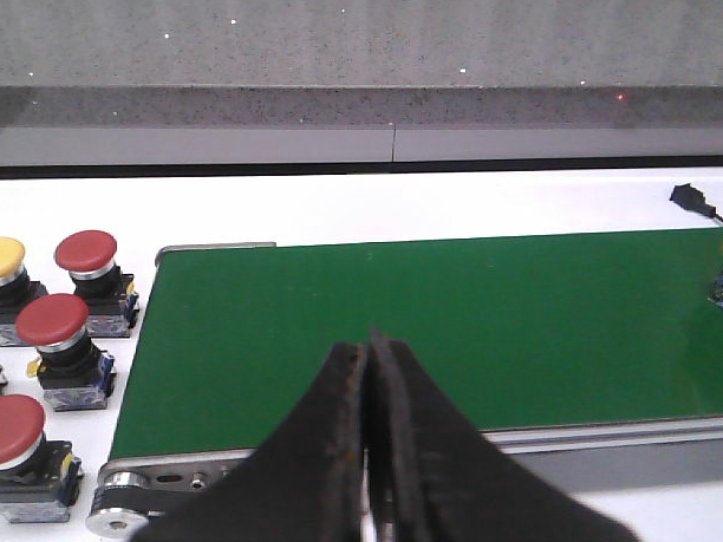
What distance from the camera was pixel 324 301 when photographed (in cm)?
35.7

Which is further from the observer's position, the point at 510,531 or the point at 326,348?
the point at 326,348

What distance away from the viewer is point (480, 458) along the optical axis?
7.4 cm

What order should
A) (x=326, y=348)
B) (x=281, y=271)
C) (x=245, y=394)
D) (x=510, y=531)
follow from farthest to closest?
(x=281, y=271) → (x=326, y=348) → (x=245, y=394) → (x=510, y=531)

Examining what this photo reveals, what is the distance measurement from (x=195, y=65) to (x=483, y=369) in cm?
39.1

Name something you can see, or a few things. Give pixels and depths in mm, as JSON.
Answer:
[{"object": "belt", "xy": [458, 320], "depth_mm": 347}, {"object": "small black sensor", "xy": [691, 196], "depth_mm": 543}]

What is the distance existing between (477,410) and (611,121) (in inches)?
14.98

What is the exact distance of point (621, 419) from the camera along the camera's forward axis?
30.2 centimetres

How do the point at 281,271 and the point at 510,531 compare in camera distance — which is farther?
the point at 281,271

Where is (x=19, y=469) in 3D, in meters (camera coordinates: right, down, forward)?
(-0.169, 0.098, 0.294)

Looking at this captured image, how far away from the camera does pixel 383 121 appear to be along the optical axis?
54.2cm

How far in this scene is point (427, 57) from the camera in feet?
1.835

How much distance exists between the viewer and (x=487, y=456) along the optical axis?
7.5 centimetres

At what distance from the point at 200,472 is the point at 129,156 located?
0.374 meters

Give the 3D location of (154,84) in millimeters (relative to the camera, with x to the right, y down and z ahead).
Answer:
(-181, -163, 503)

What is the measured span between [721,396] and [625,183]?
1.025 ft

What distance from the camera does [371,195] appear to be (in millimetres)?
554

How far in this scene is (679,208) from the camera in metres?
0.547
